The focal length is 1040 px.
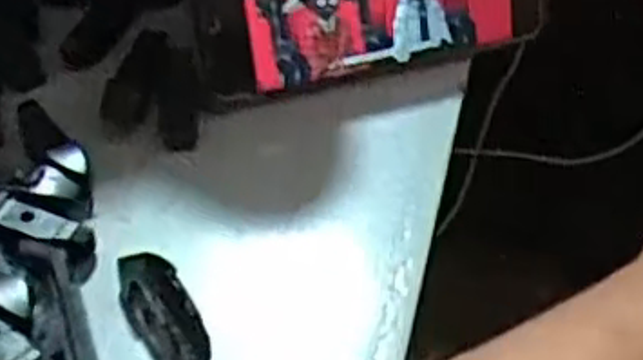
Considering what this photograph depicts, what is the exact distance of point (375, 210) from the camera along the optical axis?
42.0 cm

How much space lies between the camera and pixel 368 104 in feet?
1.48

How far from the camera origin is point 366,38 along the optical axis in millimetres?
449

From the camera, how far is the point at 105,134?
438 millimetres

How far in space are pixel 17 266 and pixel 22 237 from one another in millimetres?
13

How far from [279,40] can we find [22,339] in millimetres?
160

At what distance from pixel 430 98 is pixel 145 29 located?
129mm

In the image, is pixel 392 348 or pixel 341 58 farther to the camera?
pixel 341 58

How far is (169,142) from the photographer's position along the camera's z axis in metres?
0.43

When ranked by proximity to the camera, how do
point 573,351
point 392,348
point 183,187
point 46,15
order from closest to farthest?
1. point 573,351
2. point 392,348
3. point 183,187
4. point 46,15

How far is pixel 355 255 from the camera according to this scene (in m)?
0.40

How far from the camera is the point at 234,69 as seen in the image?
1.447 ft

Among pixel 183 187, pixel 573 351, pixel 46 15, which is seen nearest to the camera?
pixel 573 351

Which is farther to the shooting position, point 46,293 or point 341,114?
point 341,114

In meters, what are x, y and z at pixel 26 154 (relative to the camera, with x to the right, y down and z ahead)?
(-0.115, -0.010, 0.414)

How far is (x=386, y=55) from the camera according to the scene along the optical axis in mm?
455

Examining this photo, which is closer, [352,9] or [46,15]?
[352,9]

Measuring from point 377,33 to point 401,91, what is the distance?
2.8cm

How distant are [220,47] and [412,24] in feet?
0.28

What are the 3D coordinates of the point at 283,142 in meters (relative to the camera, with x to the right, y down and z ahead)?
(-0.016, -0.016, 0.439)

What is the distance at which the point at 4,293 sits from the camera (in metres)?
0.37

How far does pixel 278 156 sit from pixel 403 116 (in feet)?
0.19

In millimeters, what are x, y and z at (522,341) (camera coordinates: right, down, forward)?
(54, 43, 276)
